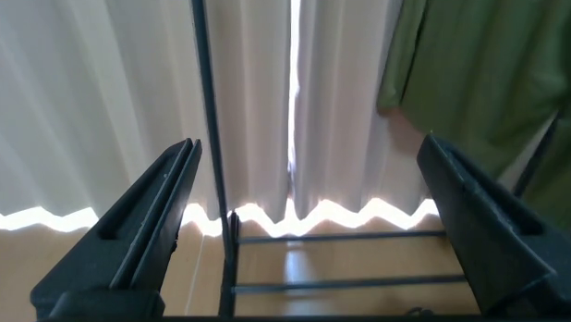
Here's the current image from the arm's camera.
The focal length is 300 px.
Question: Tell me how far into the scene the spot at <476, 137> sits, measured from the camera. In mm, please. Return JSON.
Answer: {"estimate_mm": 612}

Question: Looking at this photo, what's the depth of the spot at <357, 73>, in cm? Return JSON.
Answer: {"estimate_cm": 77.3}

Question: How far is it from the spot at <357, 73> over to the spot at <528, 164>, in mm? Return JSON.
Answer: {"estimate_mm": 417}

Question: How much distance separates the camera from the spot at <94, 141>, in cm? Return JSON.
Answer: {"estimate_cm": 86.8}

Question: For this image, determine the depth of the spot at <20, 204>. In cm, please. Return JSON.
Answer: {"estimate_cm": 101.7}

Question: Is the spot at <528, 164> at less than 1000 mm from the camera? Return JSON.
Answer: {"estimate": true}

